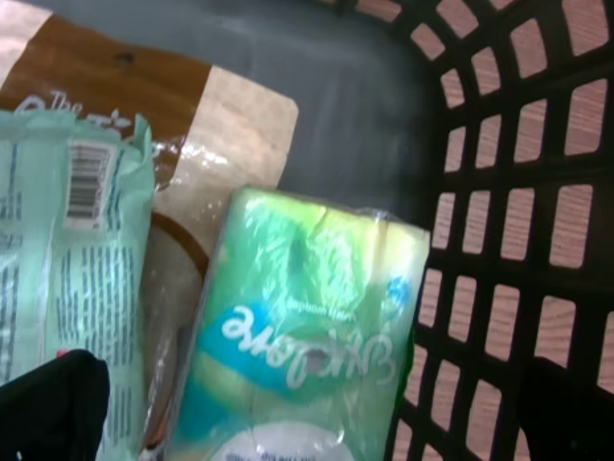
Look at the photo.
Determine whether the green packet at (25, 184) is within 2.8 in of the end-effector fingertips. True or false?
false
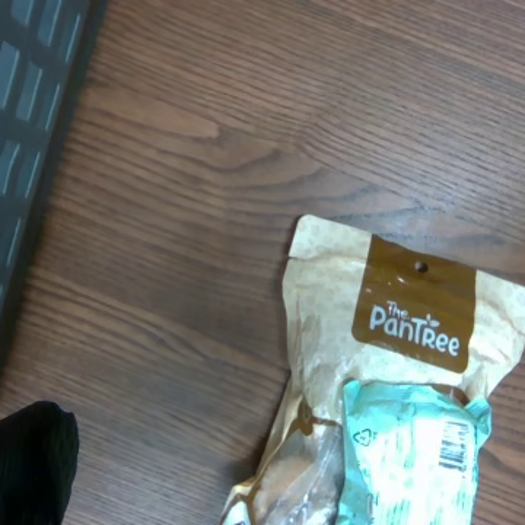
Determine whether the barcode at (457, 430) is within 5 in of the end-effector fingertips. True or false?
false
